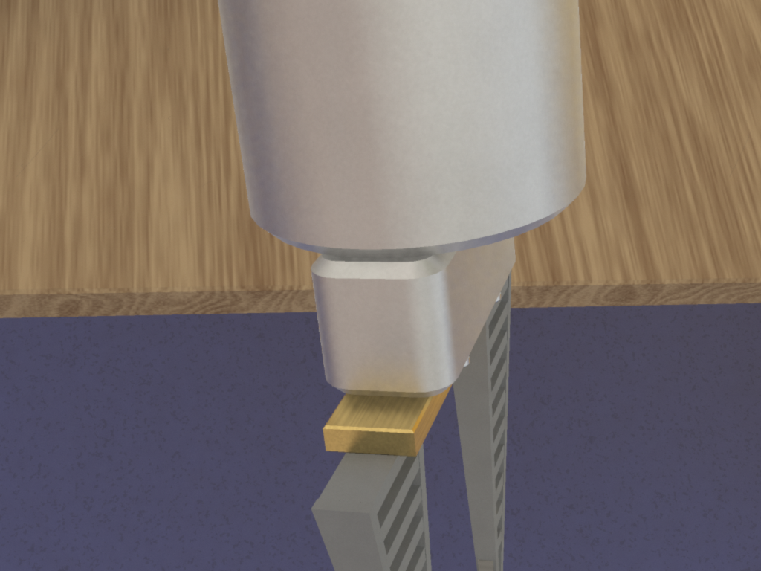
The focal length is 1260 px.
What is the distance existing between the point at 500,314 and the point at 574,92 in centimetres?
9.9

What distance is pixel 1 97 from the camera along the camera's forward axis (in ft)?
2.249

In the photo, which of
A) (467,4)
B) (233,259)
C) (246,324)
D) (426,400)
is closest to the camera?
(467,4)

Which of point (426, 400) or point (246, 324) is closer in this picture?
point (426, 400)

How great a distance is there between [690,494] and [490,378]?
1.175m

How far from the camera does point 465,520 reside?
138.0 cm

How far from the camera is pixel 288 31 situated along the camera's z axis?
232 mm

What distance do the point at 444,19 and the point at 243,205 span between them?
0.459 meters

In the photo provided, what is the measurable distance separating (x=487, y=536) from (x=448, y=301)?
0.118m

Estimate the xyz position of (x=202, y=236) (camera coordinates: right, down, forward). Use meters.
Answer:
(-0.094, -0.026, 0.664)

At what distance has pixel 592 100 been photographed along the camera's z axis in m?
0.750

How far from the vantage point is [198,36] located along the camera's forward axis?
2.384ft

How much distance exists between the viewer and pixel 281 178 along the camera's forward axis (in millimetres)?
248

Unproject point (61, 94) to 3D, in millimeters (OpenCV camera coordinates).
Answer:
(-175, -105, 693)

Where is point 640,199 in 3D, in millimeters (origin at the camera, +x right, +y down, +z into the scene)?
(149, -49, 721)

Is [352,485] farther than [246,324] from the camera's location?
No

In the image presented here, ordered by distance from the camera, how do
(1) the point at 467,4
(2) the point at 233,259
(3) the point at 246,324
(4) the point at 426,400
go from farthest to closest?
(3) the point at 246,324 → (2) the point at 233,259 → (4) the point at 426,400 → (1) the point at 467,4

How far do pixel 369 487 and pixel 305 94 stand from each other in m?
0.074

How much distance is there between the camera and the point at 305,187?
24.4cm

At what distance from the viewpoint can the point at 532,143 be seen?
9.54 inches

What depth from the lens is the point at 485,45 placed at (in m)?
0.230

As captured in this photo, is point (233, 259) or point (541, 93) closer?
point (541, 93)

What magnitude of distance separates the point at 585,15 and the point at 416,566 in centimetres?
57.7
